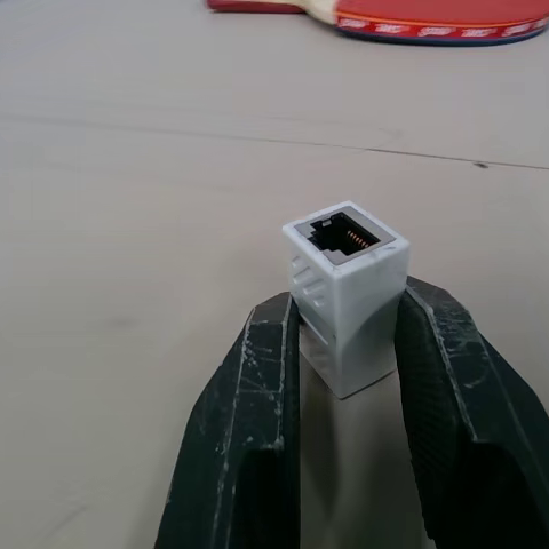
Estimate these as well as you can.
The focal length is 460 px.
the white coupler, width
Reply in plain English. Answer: Around 21 mm, I'd say.
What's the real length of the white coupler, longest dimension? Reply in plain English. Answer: Somewhere around 39 mm.
